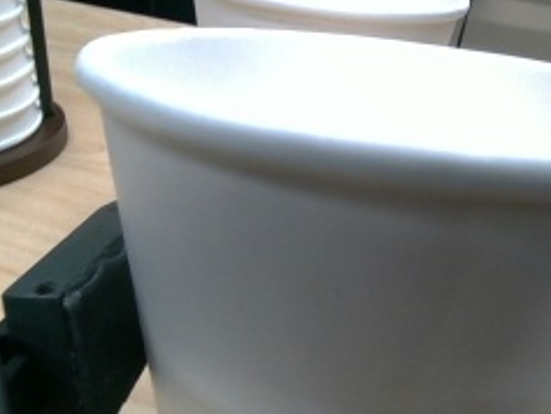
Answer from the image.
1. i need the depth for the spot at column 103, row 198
About 24.3 centimetres
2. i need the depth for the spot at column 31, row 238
About 21.6 centimetres
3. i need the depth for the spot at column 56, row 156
About 27.2 centimetres
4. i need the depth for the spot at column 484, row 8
About 136.4 centimetres
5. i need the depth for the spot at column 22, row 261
About 20.4 centimetres
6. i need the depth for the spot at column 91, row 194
About 24.5 centimetres
